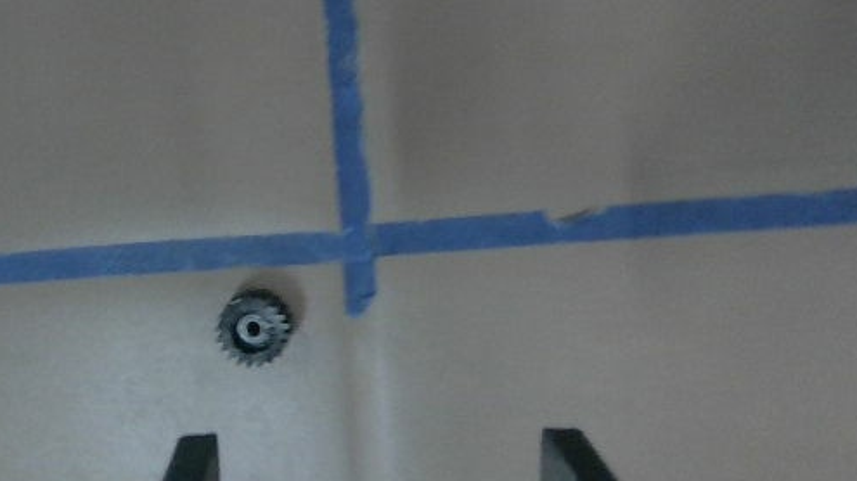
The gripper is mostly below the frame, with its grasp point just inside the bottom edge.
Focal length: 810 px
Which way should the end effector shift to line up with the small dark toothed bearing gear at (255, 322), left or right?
Hmm, left.

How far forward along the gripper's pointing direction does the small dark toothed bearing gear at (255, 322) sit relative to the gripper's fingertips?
Around 8.5 cm forward.

